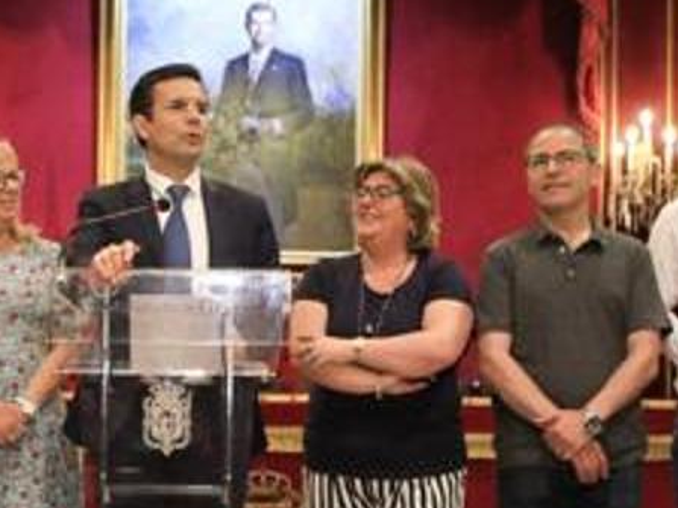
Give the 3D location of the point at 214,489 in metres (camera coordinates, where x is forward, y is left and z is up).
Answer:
(2.80, 0.23, -0.43)

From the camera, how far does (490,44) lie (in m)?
7.87

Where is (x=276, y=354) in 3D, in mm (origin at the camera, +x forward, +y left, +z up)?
(2794, 113, -182)

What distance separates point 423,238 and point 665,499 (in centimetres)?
218

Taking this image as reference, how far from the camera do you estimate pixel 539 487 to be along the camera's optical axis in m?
3.44

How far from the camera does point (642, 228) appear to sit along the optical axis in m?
7.34

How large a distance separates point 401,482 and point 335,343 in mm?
349

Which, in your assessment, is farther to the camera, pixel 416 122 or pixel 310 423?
pixel 416 122

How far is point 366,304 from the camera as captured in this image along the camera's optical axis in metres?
3.45

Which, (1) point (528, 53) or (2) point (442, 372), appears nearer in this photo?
(2) point (442, 372)

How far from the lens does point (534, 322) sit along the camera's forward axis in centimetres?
351

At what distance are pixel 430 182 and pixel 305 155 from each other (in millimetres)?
4158

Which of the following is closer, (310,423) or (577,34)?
(310,423)

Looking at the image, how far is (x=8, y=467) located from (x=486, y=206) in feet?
15.6

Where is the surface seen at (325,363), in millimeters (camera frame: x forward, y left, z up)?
(3320, 30, -235)

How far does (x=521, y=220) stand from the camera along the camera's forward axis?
25.6 feet

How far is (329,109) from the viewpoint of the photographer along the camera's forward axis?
302 inches

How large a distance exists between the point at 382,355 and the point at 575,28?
4902 millimetres

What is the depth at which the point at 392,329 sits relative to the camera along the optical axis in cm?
339

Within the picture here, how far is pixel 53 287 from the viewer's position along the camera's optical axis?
3284 millimetres

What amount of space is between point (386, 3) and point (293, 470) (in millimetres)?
3262
